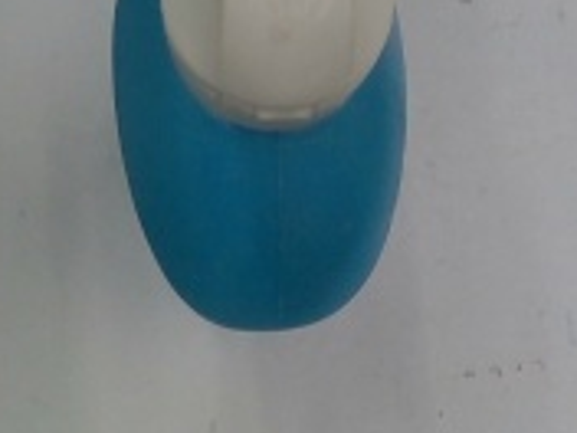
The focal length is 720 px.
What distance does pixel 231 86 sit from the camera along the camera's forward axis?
0.319 ft

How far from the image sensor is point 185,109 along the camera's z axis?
0.112 metres

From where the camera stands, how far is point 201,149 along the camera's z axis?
114mm

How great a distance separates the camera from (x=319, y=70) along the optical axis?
0.097m

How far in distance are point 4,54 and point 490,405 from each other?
24.2cm

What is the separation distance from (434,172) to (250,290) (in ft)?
0.609

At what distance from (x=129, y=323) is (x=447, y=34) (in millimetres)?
178

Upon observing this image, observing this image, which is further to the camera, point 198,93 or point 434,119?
point 434,119

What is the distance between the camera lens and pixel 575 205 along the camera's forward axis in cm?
30.5

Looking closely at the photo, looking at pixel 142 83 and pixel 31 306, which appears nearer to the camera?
pixel 142 83

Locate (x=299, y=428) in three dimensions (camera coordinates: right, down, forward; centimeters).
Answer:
(0.4, 8.3, 28.1)

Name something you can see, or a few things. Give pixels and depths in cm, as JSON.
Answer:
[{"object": "bottle", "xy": [260, 214], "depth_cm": 11.9}]

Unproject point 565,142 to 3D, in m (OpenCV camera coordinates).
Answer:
(0.115, -0.031, 0.307)

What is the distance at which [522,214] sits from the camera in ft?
0.989

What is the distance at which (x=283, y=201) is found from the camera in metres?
0.118

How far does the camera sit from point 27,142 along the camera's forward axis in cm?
27.9

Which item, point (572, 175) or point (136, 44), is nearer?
point (136, 44)

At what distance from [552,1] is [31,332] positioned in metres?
0.257
